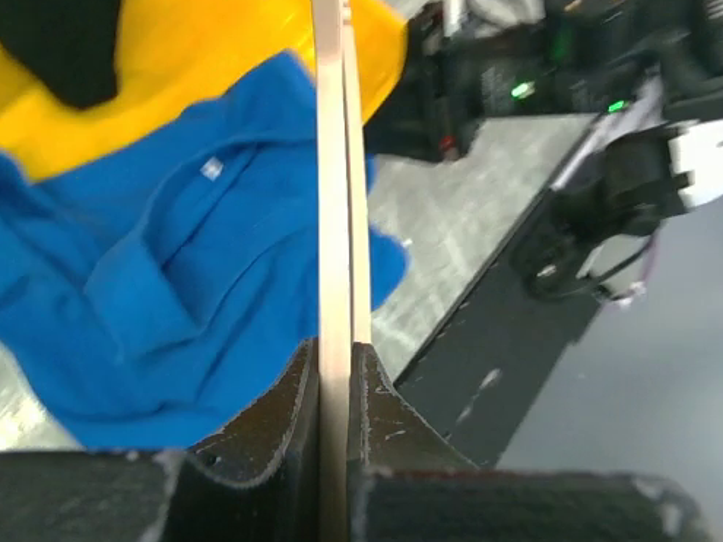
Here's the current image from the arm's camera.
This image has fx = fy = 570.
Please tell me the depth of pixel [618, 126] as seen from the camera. Relative to the camera, pixel [618, 126] sits at a depth of 0.706 m.
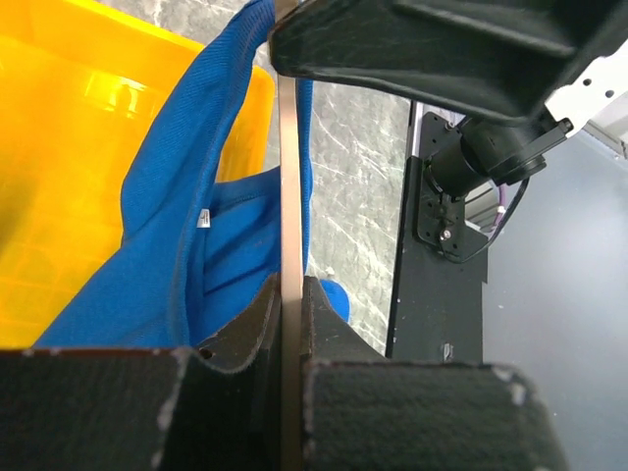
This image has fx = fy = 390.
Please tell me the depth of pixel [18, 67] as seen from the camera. Relative to the camera, pixel [18, 67] sits at a depth of 0.312 m.
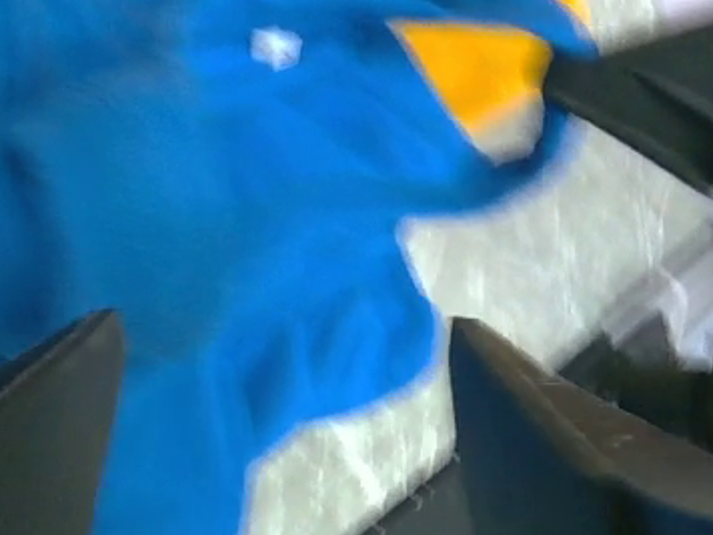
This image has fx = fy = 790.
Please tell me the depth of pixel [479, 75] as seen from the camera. Relative to the camera, pixel [479, 75] sits at a depth of 0.470 m.
